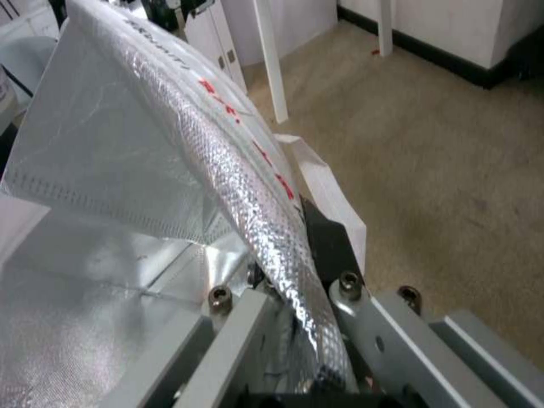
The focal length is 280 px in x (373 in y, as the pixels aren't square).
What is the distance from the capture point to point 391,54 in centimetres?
117.6

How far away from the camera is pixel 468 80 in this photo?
94.6 centimetres

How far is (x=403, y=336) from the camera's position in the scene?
0.235 feet

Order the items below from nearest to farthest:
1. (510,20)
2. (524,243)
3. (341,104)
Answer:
(524,243) < (510,20) < (341,104)

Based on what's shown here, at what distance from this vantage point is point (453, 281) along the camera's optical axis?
613mm

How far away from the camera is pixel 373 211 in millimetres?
783

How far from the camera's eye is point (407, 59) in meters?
1.120

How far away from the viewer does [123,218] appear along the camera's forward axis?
0.218 meters

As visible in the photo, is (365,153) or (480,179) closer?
(480,179)

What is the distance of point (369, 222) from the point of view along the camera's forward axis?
2.513ft

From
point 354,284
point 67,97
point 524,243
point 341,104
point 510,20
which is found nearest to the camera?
point 354,284

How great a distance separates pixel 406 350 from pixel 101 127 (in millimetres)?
211

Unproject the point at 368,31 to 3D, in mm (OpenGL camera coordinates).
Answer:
(482, 658, -1349)

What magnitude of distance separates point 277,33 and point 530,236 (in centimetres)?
122.9

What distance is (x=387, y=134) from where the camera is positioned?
93.4cm

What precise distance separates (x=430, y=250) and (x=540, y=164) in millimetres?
351

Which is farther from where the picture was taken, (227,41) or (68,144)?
(227,41)

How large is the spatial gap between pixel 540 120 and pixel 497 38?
0.223 m

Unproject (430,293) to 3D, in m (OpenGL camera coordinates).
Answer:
(0.358, -0.145, -0.614)

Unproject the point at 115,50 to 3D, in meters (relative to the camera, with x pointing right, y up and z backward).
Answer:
(-0.078, 0.059, -0.135)

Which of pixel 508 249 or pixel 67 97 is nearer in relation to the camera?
pixel 67 97

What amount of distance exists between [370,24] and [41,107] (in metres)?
1.449

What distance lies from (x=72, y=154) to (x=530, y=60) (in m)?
1.152
